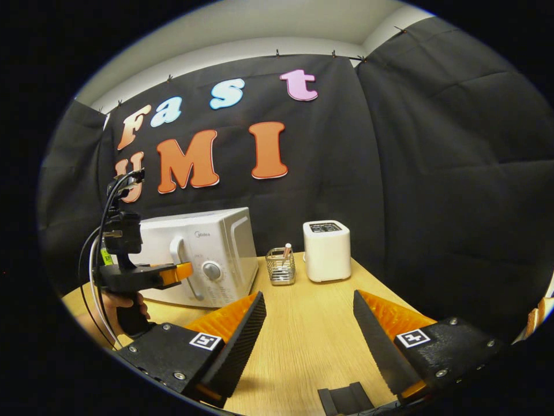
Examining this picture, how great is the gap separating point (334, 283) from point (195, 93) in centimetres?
118.4

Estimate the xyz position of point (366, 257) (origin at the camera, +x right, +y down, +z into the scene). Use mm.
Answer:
(420, 270, 774)

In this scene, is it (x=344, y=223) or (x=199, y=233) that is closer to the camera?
(x=199, y=233)

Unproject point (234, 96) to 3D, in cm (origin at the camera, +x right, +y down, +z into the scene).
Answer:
(-24.5, -64.4, 76.6)

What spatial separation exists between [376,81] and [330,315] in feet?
3.99

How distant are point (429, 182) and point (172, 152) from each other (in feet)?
3.76

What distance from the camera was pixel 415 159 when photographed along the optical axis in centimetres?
56.5

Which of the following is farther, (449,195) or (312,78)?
(312,78)

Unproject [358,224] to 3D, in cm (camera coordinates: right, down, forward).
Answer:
(37.1, 8.5, 77.8)

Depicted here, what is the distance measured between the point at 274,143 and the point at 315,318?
2.473ft

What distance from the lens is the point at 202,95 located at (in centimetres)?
76.7

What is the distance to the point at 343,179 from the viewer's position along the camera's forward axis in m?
0.78

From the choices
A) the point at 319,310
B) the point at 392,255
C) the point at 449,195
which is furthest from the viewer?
the point at 392,255

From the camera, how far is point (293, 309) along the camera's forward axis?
346 mm

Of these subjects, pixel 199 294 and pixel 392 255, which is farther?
pixel 392 255

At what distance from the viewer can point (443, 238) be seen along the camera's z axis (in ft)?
1.46

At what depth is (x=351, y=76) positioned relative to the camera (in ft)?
2.48

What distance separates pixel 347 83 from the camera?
0.76 meters

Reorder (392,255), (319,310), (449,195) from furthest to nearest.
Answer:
(392,255), (449,195), (319,310)

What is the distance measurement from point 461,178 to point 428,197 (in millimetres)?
168

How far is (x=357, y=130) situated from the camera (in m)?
0.77

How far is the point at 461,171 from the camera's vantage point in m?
0.37

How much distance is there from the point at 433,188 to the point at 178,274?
2.655 ft
